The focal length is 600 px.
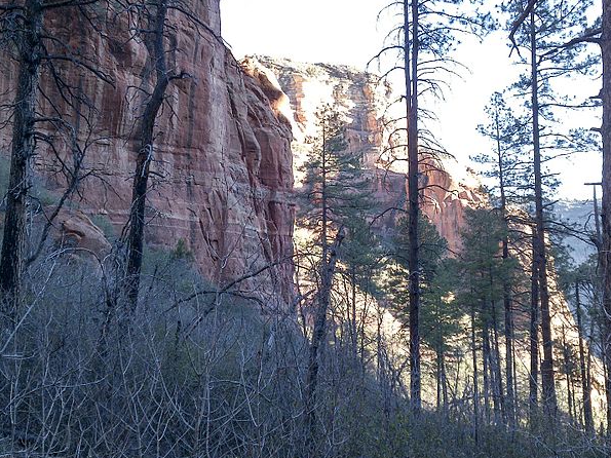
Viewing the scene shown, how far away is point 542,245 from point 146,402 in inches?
549

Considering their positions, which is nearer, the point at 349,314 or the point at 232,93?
the point at 349,314

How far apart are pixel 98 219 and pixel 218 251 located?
7.70m

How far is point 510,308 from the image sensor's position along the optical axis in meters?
23.2

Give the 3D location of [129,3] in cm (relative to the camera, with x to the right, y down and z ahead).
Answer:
(-253, -325, 852)

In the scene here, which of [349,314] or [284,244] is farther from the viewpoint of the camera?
[284,244]

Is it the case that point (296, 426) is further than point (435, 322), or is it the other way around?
point (435, 322)

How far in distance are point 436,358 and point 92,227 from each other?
1611 cm

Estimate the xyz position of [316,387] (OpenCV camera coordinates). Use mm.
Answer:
(102, 1462, 5632)

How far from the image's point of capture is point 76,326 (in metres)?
6.56

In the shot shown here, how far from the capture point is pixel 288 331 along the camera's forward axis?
17.9 feet

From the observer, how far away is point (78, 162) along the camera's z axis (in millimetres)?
7422

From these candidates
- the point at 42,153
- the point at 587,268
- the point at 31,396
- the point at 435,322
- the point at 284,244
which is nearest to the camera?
the point at 31,396

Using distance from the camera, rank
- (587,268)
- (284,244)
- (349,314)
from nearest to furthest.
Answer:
(349,314) < (587,268) < (284,244)

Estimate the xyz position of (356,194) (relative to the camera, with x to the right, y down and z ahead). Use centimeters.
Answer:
(287, -194, 3386)

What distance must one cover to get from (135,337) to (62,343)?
89 cm

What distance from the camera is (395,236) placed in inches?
1215

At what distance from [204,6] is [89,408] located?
24.1m

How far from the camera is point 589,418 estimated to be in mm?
7727

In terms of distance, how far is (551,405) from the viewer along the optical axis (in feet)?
28.4

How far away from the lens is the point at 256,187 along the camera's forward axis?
3276 cm

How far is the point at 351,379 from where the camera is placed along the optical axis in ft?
19.5

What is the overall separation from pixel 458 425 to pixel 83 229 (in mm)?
10655
